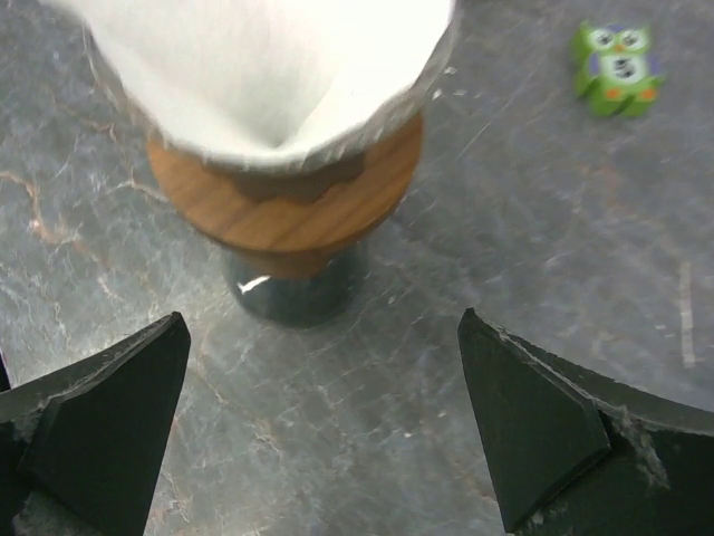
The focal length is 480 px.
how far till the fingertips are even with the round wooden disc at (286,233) 2.8 cm
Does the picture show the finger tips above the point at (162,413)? yes
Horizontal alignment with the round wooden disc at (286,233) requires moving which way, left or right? left
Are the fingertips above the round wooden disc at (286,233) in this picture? no
